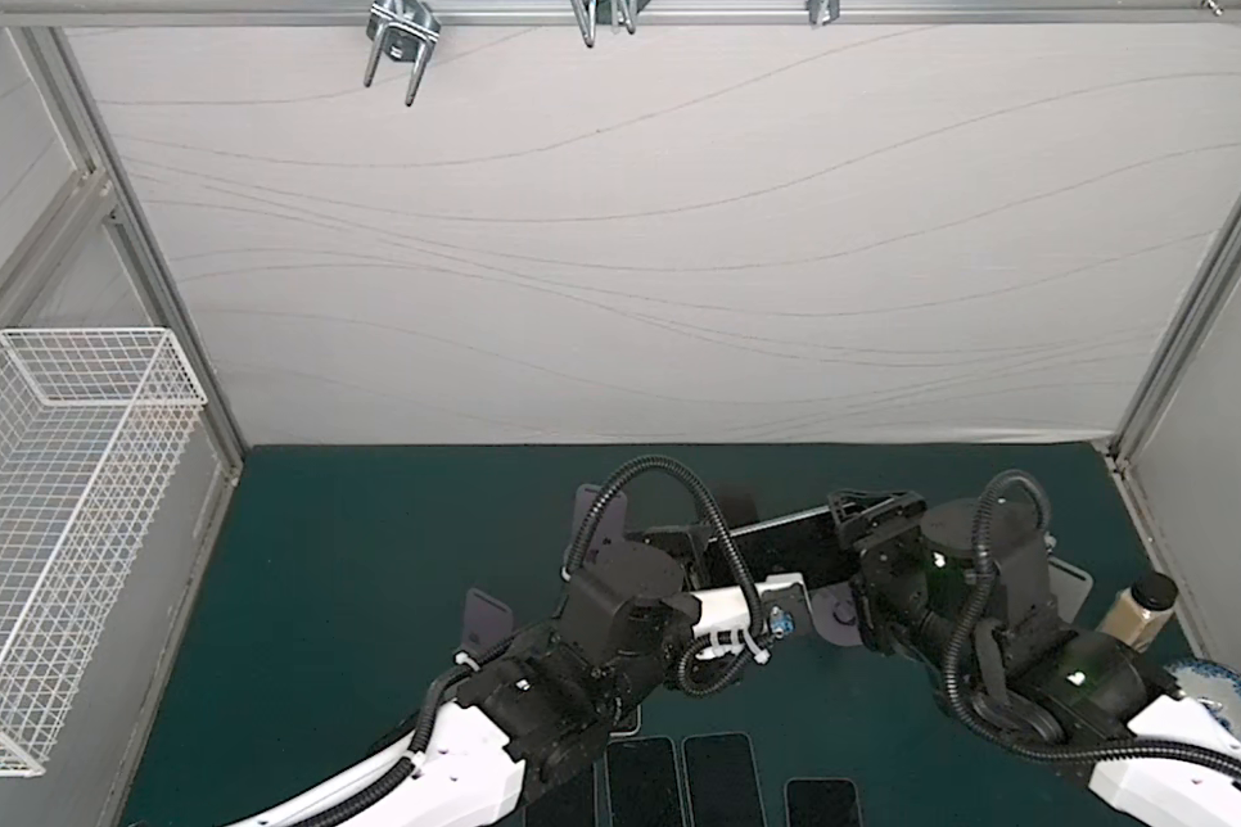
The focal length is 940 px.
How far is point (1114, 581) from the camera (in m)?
0.996
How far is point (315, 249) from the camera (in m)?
1.040
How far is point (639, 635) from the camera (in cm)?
58.9
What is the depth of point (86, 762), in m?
0.944
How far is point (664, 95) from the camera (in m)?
0.905
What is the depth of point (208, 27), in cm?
86.4
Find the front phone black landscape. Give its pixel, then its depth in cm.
(646, 798), 93.0 cm
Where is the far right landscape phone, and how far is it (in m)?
(727, 809), 0.917 m
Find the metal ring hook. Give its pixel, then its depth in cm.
(824, 0), 79.8 cm
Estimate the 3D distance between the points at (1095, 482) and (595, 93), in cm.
80.6
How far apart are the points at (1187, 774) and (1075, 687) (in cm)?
7.0
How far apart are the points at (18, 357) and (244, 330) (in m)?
0.356
